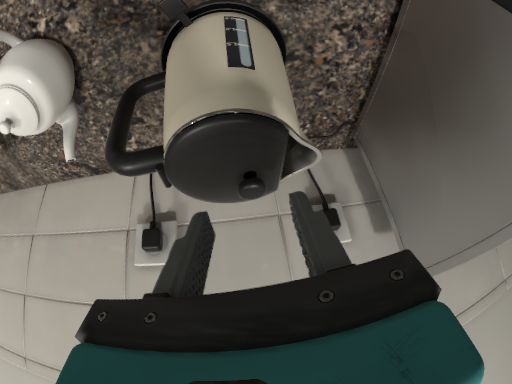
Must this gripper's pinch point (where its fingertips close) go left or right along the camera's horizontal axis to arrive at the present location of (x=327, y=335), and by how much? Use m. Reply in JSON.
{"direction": "right", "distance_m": 0.020}

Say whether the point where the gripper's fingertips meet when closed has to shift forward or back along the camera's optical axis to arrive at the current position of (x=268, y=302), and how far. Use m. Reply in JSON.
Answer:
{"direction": "back", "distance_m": 0.095}

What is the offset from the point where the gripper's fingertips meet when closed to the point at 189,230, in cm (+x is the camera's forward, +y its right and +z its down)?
(-2.2, -3.4, 0.7)

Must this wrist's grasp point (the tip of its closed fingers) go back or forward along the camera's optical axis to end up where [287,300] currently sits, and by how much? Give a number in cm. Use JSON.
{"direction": "back", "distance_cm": 9.5}

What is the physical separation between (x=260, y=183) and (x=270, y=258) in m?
0.256

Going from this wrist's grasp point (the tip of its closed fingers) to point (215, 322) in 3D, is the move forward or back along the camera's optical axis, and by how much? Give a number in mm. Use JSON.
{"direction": "back", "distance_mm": 98}

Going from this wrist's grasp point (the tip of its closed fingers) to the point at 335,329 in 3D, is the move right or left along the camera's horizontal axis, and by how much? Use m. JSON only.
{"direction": "right", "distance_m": 0.022}

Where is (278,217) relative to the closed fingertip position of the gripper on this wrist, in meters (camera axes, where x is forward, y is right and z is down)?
(0.293, 0.046, 0.033)

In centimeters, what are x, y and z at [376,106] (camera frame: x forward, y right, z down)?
(36.5, 21.6, -15.4)

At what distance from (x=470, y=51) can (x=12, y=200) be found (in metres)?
1.031

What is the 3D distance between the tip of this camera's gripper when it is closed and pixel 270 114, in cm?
7.2

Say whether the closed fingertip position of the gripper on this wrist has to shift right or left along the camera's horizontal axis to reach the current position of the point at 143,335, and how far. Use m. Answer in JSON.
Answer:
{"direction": "left", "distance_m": 0.028}

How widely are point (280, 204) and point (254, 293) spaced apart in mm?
401

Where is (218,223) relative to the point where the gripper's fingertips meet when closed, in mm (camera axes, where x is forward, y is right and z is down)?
(283, -67, 44)

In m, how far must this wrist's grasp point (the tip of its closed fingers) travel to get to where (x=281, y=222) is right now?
0.296

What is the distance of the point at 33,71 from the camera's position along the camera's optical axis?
161mm

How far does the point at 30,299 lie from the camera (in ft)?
1.031

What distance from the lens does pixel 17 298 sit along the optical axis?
30.7 cm

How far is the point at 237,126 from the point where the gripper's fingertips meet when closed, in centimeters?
5.9

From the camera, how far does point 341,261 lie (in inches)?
3.18
